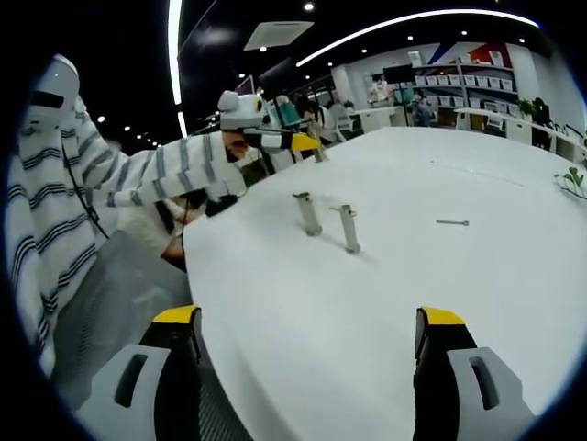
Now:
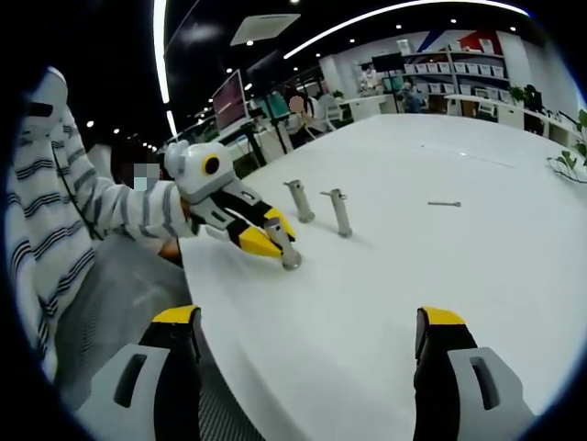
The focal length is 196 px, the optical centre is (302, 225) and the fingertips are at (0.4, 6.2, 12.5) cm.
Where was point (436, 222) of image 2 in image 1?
[442, 240]
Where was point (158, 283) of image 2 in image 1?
[159, 284]
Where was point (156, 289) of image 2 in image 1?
[157, 290]
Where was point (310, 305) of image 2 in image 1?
[312, 317]
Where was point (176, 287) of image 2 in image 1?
[178, 288]
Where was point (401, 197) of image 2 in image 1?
[409, 213]
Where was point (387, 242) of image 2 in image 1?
[394, 259]
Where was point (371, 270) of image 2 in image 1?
[376, 287]
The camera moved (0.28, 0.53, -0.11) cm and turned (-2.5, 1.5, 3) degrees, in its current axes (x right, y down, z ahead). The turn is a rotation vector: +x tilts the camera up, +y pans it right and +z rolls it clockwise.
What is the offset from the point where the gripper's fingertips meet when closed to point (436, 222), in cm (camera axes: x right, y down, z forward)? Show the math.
Match in image 1: (442, 240)
Lens distortion: too large to triangulate
Depth ~ 20.8 cm
Right of the camera ~ 17.0 cm
Down from the camera ~ -0.4 cm
From the fingertips = (right, down, depth) - fingertips = (17.0, -0.4, 20.8) - (0.4, 6.2, 12.5) = (16.6, -6.6, 8.3) cm
Between the fingers? no
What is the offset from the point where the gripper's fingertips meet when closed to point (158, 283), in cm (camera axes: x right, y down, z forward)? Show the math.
Match in image 1: (159, 284)
Lens distortion: too large to triangulate
Depth ~ 24.5 cm
Right of the camera ~ -23.5 cm
Down from the camera ~ 9.4 cm
From the fingertips = (right, down, depth) - fingertips = (-23.5, 9.4, 24.5) - (0.4, 6.2, 12.5) = (-23.9, 3.2, 12.0) cm
Between the fingers? no
